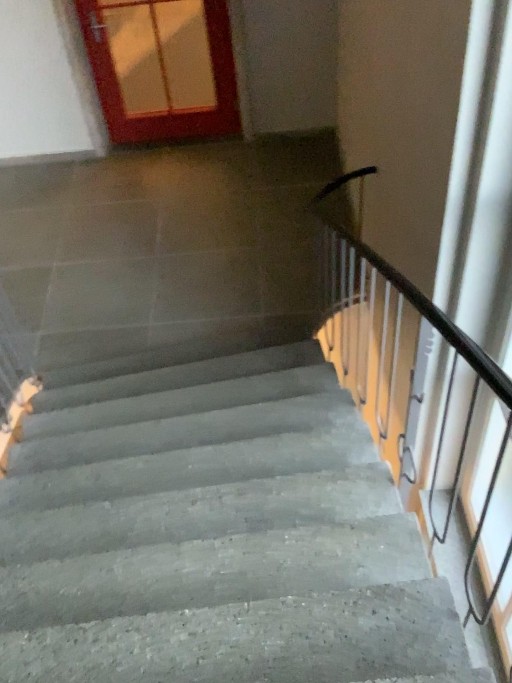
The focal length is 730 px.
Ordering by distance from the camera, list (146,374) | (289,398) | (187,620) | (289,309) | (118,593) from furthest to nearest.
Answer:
(289,309) > (146,374) > (289,398) > (118,593) > (187,620)

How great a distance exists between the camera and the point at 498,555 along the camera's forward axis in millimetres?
2681

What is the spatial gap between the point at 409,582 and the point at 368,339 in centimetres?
120

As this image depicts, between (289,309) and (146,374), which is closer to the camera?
(146,374)

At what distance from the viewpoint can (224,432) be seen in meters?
3.29

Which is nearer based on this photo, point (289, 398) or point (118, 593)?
point (118, 593)

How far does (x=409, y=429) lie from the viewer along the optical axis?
3.00 metres

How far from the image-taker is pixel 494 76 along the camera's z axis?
2162mm

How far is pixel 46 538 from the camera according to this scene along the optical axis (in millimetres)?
2651

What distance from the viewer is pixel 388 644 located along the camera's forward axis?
197 centimetres

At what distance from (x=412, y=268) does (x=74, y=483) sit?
1698 mm

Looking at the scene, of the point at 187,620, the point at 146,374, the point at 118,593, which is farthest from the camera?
the point at 146,374

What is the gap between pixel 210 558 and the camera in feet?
7.88

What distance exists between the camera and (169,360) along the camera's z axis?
4.22 m

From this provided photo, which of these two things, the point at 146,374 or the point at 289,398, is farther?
the point at 146,374

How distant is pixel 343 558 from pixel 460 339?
0.79 meters

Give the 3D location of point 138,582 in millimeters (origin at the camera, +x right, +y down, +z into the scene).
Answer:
(-375, 772, 2323)

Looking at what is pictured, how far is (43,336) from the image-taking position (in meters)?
4.61

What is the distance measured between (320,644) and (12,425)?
1916 millimetres

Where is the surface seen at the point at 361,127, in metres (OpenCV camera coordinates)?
(0.61, -1.24, 4.30)

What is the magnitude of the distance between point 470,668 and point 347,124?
138 inches

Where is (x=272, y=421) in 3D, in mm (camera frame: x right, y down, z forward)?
(74, 366, 3324)

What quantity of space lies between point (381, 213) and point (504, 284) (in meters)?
1.21
